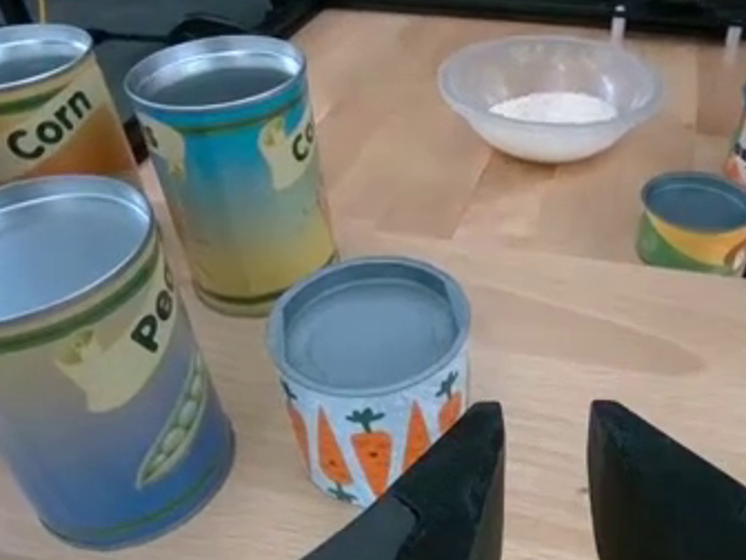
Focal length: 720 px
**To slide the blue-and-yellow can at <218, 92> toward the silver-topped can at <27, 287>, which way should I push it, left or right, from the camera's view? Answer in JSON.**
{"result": "left"}

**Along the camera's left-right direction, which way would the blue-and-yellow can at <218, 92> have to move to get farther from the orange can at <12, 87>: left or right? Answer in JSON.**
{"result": "right"}

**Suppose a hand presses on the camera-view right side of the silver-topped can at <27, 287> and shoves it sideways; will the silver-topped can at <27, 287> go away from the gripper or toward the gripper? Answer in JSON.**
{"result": "away from the gripper"}

